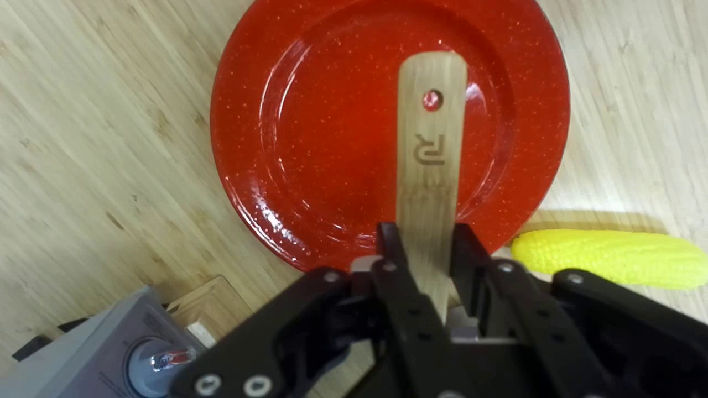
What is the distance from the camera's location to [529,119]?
301mm

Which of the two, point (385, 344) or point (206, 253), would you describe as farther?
point (206, 253)

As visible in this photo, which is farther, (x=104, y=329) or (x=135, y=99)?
(x=135, y=99)

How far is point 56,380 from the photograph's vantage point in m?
0.217

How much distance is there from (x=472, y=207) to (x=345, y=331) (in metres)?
0.238

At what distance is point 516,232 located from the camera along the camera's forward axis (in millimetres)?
354

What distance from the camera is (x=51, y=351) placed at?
273mm

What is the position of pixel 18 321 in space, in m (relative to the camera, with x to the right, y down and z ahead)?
(-0.319, 0.115, 0.386)

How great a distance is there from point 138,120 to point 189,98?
0.046 metres

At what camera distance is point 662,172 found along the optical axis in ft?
1.095

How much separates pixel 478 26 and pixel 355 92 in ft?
0.314

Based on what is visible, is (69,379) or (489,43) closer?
(69,379)

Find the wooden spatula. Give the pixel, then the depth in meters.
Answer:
(433,125), 0.147 meters

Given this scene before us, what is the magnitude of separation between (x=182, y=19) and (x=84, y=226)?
0.642ft

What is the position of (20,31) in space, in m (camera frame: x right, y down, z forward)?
(-0.237, -0.121, 0.290)

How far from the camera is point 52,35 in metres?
0.291

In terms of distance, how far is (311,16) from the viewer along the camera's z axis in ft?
0.886

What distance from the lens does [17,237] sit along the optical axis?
0.351m
